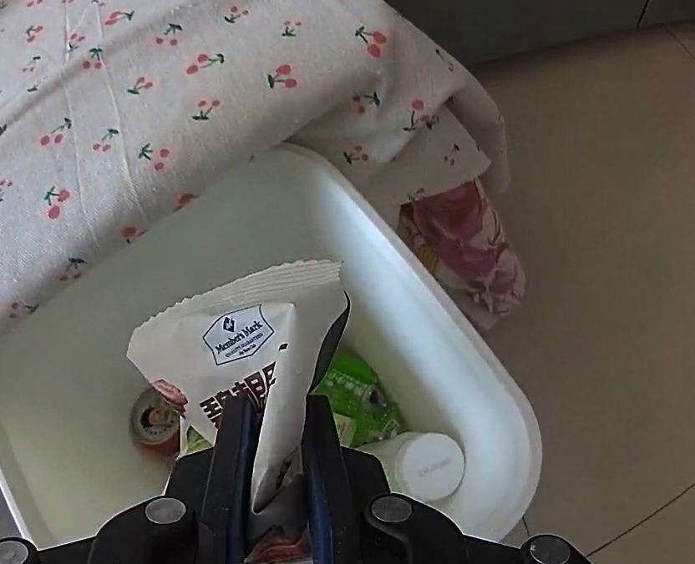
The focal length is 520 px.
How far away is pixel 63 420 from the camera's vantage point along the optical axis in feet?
0.905

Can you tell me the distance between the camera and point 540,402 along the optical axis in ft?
1.509

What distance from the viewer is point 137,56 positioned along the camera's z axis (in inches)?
8.50

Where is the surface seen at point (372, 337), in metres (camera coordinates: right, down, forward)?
(0.017, 0.037, 0.346)

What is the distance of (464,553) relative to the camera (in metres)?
0.068

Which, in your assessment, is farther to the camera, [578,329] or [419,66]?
[578,329]

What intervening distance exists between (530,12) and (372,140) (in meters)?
0.390

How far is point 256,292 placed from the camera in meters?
0.122

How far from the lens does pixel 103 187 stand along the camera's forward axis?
18.9 cm

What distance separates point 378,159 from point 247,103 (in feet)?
0.271

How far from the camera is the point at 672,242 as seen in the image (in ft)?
1.688

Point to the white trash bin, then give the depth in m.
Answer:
[490,386], 0.211 m

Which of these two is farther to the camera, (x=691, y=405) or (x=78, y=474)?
(x=691, y=405)

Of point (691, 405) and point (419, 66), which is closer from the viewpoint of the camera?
point (419, 66)

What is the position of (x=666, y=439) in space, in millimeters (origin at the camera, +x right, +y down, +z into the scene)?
(334, 158, 440)

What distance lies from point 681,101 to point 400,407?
1.959 ft

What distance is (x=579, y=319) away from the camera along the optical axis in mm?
487

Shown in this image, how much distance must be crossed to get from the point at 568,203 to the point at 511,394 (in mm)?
398
